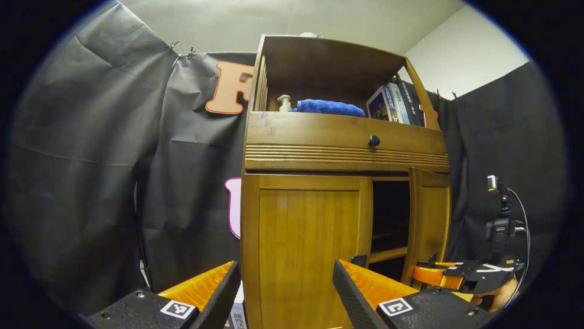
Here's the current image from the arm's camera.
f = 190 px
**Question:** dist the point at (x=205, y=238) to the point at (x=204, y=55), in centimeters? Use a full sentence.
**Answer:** The point at (x=205, y=238) and the point at (x=204, y=55) are 103.1 centimeters apart.

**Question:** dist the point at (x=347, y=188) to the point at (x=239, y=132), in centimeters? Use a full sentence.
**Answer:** The point at (x=347, y=188) and the point at (x=239, y=132) are 57.9 centimeters apart.

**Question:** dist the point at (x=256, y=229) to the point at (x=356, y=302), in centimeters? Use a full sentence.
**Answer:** The point at (x=256, y=229) and the point at (x=356, y=302) are 28.5 centimeters apart.

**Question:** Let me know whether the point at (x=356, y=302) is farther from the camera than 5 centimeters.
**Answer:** yep

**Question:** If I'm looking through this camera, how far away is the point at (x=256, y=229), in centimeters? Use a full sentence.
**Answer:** The point at (x=256, y=229) appears at a camera distance of 34.3 centimeters.

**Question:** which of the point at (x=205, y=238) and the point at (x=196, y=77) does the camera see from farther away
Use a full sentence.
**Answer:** As for the point at (x=205, y=238) and the point at (x=196, y=77), the farther away is the point at (x=196, y=77).

